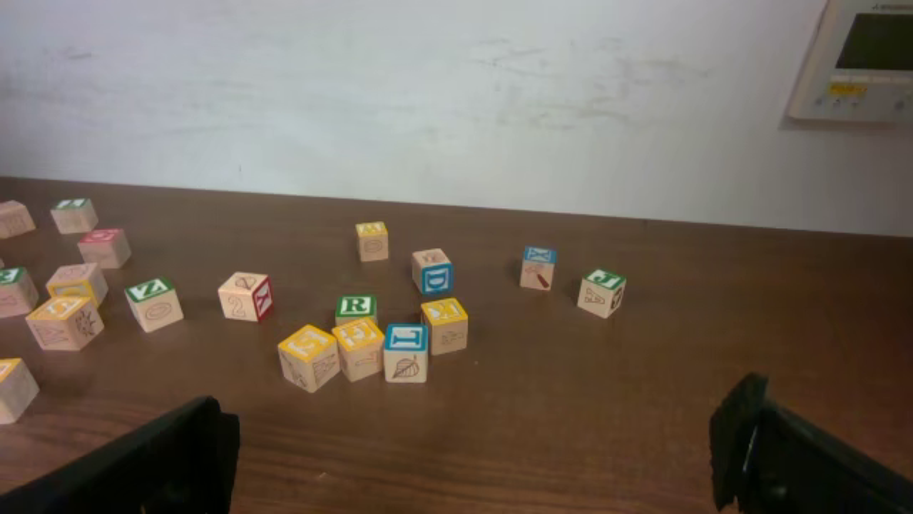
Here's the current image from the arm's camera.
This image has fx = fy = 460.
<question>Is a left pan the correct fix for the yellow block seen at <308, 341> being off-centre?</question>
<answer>yes</answer>
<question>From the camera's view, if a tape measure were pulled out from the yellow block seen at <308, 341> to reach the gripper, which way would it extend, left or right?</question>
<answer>right</answer>
